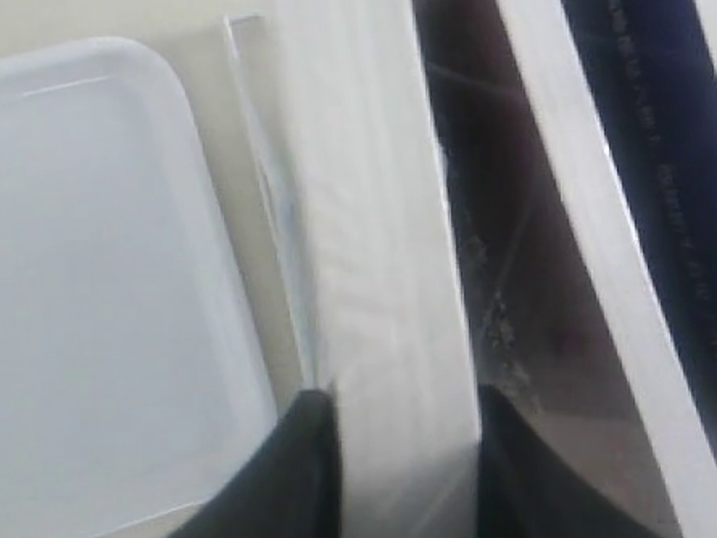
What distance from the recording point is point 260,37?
347mm

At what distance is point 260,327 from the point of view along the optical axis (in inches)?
13.43

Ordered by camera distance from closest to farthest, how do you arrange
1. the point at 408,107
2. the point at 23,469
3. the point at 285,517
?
the point at 285,517 → the point at 408,107 → the point at 23,469

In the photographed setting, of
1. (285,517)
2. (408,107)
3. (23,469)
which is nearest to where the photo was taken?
(285,517)

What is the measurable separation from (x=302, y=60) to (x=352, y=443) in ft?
0.16

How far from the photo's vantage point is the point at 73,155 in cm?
33.7

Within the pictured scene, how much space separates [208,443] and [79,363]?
62mm

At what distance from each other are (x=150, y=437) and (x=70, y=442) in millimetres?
32

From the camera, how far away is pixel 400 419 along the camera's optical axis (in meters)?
0.10

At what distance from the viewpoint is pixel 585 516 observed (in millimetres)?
78

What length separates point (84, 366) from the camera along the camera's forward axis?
1.097 feet

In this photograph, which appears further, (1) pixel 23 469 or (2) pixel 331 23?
(1) pixel 23 469

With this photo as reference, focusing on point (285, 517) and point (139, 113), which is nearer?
point (285, 517)

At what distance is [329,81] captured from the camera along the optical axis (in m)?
0.10

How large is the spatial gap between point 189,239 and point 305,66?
24.7 cm

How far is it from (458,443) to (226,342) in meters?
0.25

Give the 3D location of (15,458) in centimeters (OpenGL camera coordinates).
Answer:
(-13.9, -7.7, -33.2)

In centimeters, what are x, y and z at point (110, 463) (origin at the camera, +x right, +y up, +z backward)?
(-10.2, -8.0, -33.4)

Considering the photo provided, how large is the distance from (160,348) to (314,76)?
255mm

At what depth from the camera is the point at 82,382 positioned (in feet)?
1.10

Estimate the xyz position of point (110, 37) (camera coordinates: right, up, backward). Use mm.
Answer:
(-103, 97, -339)

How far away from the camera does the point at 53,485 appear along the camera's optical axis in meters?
0.33
